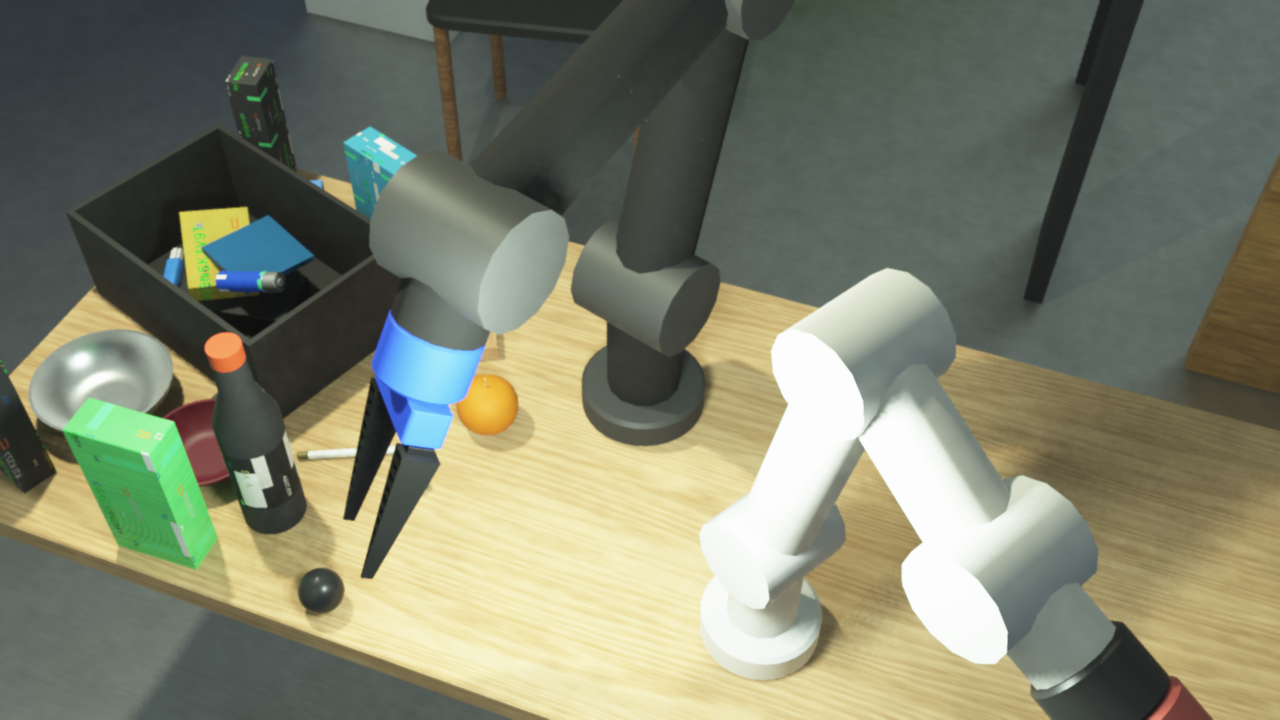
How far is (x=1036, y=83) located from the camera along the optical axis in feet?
10.094

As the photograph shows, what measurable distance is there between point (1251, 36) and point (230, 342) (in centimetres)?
291.0

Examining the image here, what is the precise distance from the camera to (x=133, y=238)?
4.808 feet

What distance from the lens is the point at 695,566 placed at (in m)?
1.237

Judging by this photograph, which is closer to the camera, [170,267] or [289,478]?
[289,478]

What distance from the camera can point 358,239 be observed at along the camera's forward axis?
4.641 feet

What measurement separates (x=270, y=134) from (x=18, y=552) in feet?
3.464

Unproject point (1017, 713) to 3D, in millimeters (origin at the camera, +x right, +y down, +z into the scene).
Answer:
(327, 306, 1139)

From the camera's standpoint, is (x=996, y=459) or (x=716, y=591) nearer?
(x=716, y=591)

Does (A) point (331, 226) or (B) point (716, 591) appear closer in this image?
(B) point (716, 591)

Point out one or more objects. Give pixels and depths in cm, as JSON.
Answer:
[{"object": "plug", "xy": [174, 266], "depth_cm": 143.1}, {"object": "bowl", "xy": [101, 375], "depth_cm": 138.0}]

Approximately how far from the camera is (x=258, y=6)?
127.97 inches

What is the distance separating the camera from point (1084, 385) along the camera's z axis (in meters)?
1.399

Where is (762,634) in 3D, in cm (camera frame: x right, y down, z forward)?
(10.6, 23.8, 114.0)

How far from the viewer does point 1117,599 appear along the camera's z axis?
3.999 ft

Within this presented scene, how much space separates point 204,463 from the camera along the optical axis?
130.7 cm

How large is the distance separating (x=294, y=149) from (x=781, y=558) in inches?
83.32

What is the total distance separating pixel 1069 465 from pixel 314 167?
1.955m
